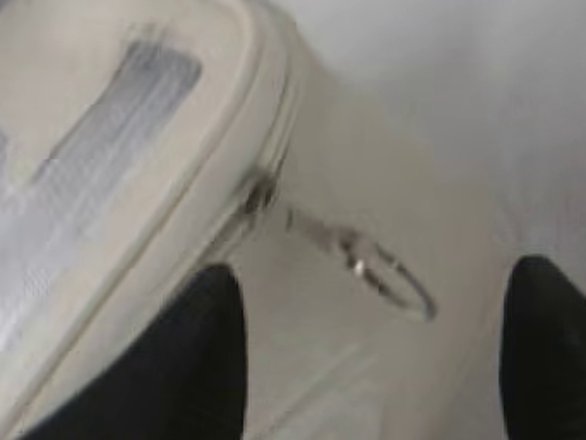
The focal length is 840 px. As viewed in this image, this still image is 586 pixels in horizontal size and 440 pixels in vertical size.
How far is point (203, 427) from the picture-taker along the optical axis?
0.10 m

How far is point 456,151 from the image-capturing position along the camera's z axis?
0.29 metres

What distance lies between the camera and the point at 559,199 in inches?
10.38

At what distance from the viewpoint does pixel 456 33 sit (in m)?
0.31

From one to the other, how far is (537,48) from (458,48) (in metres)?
0.03

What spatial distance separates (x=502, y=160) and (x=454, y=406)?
83 mm

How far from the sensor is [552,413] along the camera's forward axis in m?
0.09

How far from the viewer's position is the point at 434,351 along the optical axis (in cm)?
26.1

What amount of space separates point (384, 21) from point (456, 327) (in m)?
0.13

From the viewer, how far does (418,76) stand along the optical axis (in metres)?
0.32

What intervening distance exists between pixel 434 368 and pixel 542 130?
0.09 m

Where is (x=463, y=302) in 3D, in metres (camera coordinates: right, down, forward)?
(0.054, 0.026, 0.267)

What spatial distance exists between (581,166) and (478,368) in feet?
0.24

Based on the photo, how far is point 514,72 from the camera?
28.9 cm

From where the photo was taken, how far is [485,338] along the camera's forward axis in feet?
0.87

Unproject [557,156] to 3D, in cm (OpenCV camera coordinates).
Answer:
(8.7, -2.1, 26.9)

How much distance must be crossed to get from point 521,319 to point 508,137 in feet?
0.62

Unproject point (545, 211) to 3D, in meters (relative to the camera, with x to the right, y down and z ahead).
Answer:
(0.081, -0.002, 0.265)
